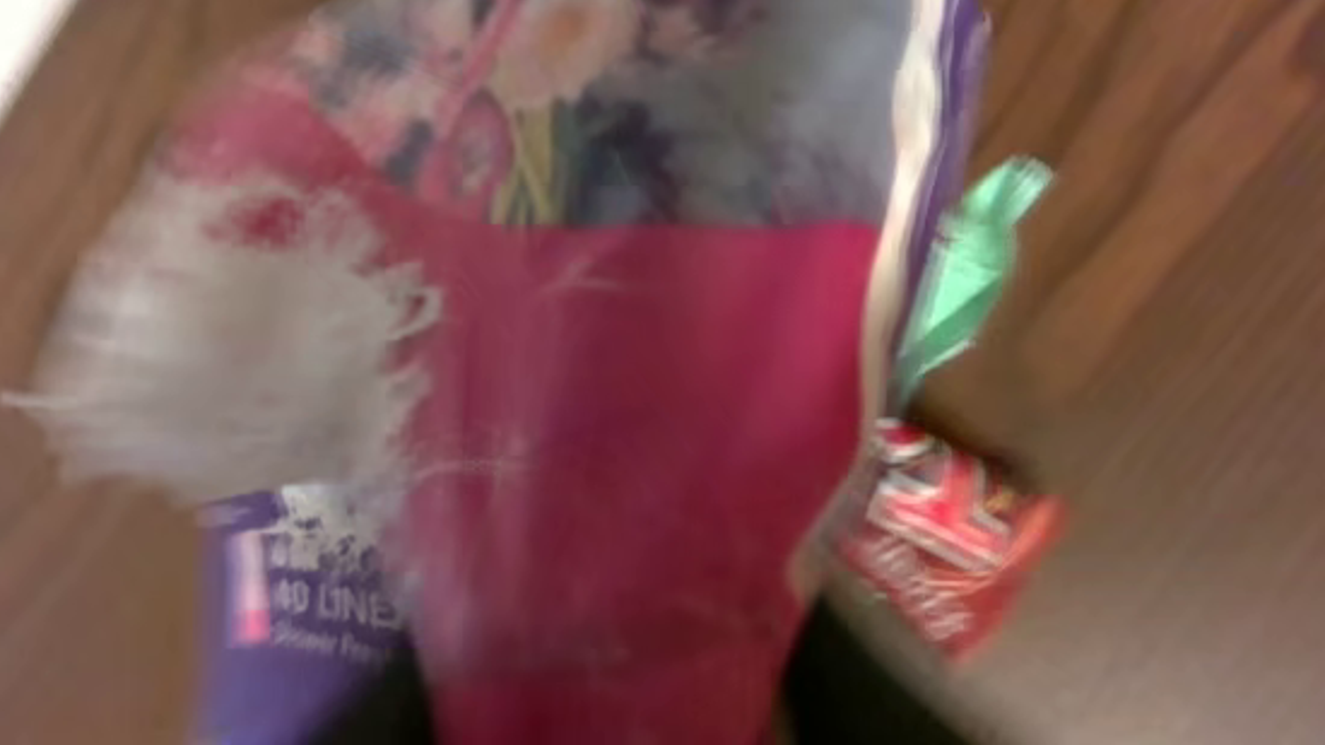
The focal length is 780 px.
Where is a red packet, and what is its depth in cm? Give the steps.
Pixel: (945, 538)
Opposite edges: (870, 498), (1019, 587)
Span in the image = √((1019 − 870)² + (587 − 498)²) = 174 px
True span ≈ 4.1 cm
Distance = focal length × true span / span in the image = 780 × 4.1 / 174 = 18.4 cm
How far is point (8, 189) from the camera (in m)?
0.305
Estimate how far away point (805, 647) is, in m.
0.064
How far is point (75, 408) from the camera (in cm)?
28.7
